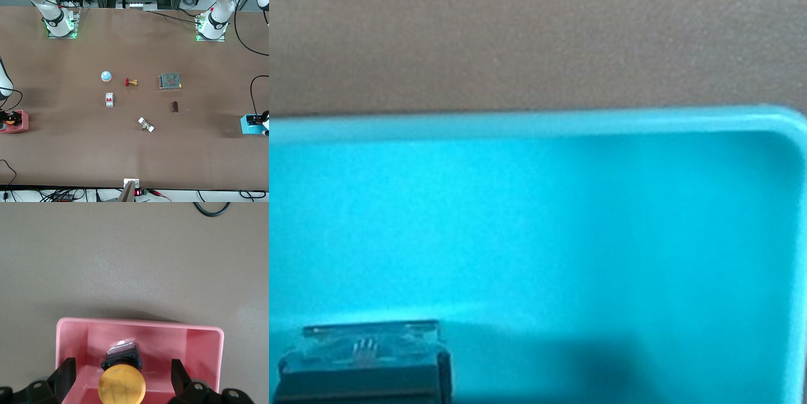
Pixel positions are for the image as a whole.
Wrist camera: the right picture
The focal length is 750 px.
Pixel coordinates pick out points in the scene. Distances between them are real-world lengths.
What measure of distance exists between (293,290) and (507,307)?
2.03 inches

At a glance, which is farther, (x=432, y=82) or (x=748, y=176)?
(x=432, y=82)

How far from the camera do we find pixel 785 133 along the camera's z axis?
0.106m

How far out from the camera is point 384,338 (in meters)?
0.168

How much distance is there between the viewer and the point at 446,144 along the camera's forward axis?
171 mm

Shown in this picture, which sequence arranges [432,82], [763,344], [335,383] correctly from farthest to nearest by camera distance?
[432,82] → [335,383] → [763,344]

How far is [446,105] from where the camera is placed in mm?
169

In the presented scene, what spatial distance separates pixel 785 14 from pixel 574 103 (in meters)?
0.050

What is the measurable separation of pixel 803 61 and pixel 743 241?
0.070 meters

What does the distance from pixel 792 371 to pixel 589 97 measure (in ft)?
0.265

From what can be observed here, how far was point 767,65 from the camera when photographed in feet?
0.582

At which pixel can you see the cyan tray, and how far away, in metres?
(314, 128), 0.101 metres

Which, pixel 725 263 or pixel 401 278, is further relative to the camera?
pixel 401 278

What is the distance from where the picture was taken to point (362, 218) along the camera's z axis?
6.76 inches

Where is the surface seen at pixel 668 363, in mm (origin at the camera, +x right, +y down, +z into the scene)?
(27, 34, 164)

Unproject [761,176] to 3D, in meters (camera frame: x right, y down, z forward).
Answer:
(0.033, -0.004, 0.118)

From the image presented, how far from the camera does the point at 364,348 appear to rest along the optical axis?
6.41 inches

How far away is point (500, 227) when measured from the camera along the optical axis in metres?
0.177
